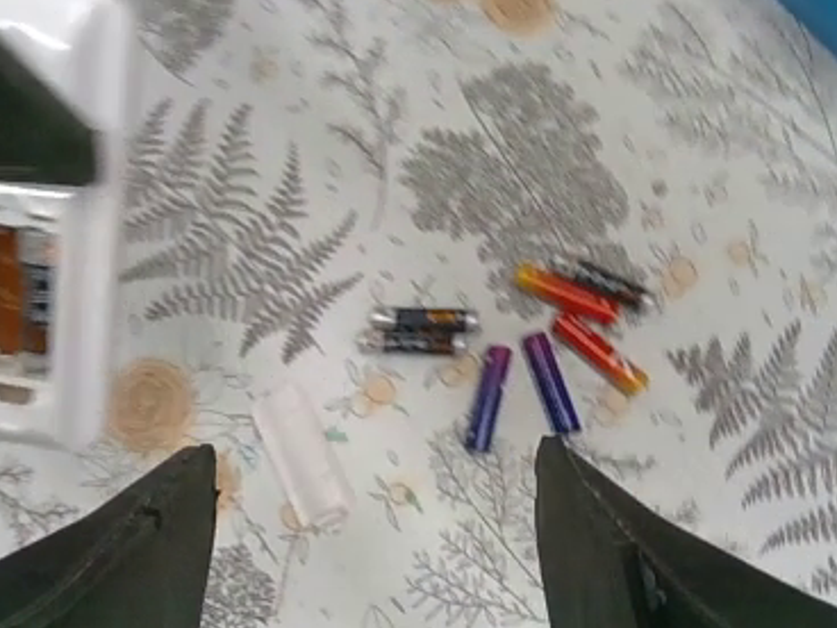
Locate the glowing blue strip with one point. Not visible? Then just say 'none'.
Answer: none
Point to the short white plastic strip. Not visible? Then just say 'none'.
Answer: (296, 456)
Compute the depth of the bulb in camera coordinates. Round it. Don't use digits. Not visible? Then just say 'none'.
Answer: none
